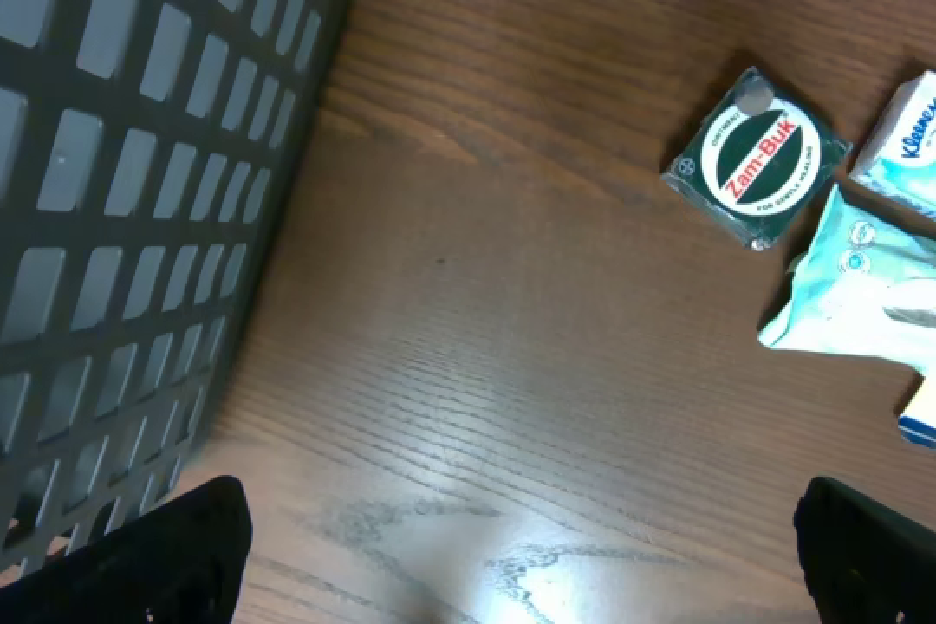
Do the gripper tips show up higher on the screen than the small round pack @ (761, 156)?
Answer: No.
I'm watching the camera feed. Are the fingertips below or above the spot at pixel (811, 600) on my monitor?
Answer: Above.
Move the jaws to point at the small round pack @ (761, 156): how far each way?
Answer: Right 12 cm / up 2 cm.
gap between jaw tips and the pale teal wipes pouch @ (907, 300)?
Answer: 25 cm.
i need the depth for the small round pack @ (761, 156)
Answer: 27 cm.
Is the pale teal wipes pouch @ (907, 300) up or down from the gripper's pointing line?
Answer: Down.
